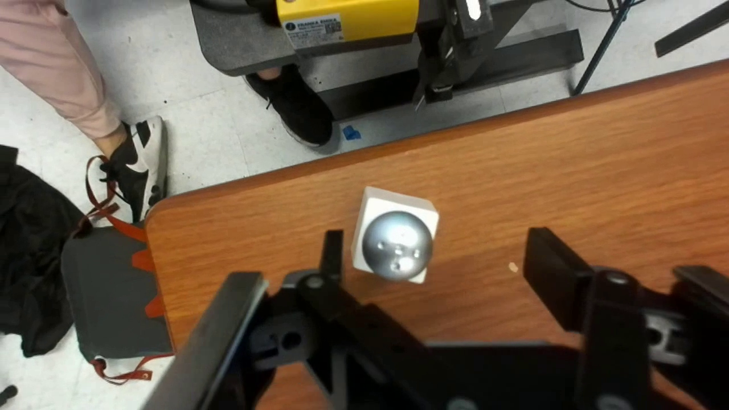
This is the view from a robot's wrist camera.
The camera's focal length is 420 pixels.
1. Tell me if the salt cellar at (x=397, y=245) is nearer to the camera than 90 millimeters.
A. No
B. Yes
A.
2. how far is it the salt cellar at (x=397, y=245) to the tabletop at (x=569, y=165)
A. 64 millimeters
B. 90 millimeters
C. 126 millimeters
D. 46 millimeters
C.
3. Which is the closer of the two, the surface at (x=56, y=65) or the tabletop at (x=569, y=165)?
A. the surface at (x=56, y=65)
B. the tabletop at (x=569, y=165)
B.
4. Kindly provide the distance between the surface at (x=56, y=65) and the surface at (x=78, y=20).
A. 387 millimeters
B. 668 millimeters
A.
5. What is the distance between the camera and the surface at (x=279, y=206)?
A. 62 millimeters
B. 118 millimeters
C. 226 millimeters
C.
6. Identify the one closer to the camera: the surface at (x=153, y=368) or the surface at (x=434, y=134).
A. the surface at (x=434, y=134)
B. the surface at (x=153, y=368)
A.
